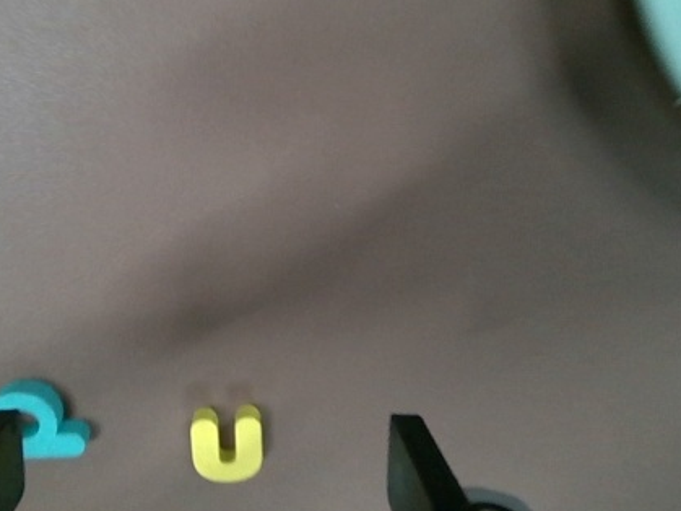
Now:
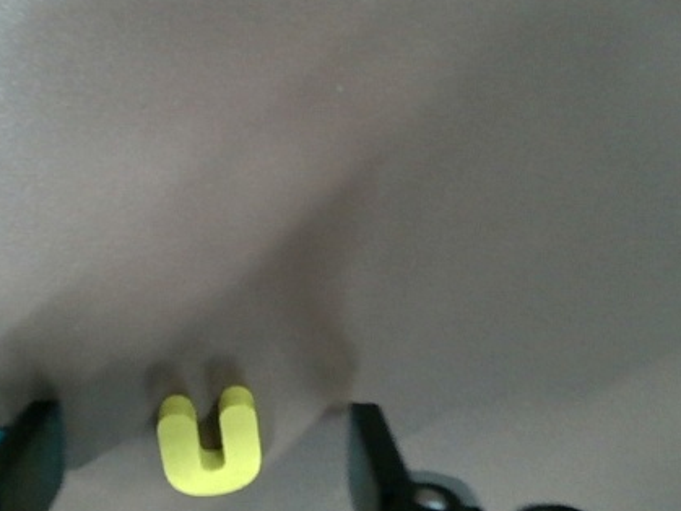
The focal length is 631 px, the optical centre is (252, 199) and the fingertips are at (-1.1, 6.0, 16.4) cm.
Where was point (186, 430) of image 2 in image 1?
[211, 432]
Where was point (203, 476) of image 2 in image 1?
[220, 467]
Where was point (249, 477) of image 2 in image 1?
[253, 471]
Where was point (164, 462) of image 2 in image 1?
[193, 455]
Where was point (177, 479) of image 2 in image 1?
[202, 468]
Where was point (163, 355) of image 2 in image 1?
[199, 377]
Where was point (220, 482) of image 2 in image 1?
[232, 473]
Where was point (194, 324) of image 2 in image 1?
[222, 357]
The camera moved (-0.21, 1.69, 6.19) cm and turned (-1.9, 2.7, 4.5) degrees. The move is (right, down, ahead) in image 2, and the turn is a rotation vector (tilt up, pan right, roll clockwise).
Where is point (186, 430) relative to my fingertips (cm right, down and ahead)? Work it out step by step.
Same point in image 1: (211, 432)
Lens distortion: small
Without the rotation = (211, 432) rotated by (1.9, -2.7, -4.5) degrees = (199, 413)
Parallax in y = 413 - 430 = -17 px
Pixels from centre = 413 - 199 = 214 px
Depth = (focal length · move down - pixels from centre · move ahead) / parallax = (631 · 1.69 - 214 · 6.19) / (-17) = (1066.39 - 1324.66) / (-17) = -258.27 / (-17) = 15.2 cm
Right of the camera = (x - centre x) · depth / focal length = (186 - 252) · 15.2 / 631 = -1.6 cm
Down from the camera = (y - centre y) · depth / focal length = (430 - 199) · 15.2 / 631 = 5.6 cm
Offset = (right, down, depth) - fingertips = (-1.6, 5.6, 15.2) - (-1.1, 6.0, 16.4) = (-0.5, -0.4, -1.2) cm
Between the fingers? yes
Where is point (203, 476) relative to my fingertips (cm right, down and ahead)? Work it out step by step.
Same point in image 1: (220, 467)
Lens distortion: small
Without the rotation = (220, 467) rotated by (1.9, -2.7, -4.5) degrees = (211, 446)
Parallax in y = 446 - 476 = -30 px
Pixels from centre = 446 - 199 = 247 px
Depth = (focal length · move down - pixels from centre · move ahead) / parallax = (631 · 1.69 - 247 · 6.19) / (-30) = (1066.39 - 1528.93) / (-30) = -462.54 / (-30) = 15.4 cm
Right of the camera = (x - centre x) · depth / focal length = (203 - 252) · 15.4 / 631 = -1.2 cm
Down from the camera = (y - centre y) · depth / focal length = (476 - 199) · 15.4 / 631 = 6.8 cm
Offset = (right, down, depth) - fingertips = (-1.2, 6.8, 15.4) - (-1.1, 6.0, 16.4) = (-0.1, 0.8, -1.0) cm
Between the fingers? yes
